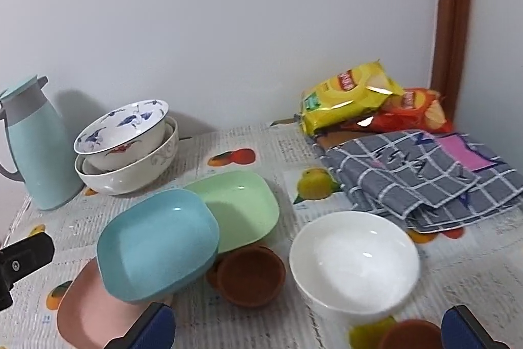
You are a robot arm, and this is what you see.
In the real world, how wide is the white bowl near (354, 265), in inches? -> Around 4.7 in, I'd say.
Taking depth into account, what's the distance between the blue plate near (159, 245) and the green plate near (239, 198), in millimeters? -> Around 139 mm.
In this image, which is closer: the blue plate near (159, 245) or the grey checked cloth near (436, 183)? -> The closer one is the blue plate.
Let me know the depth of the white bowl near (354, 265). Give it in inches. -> The camera is 13.3 in from the white bowl near (354, 265).
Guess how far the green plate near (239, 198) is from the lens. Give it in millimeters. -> Around 437 mm.
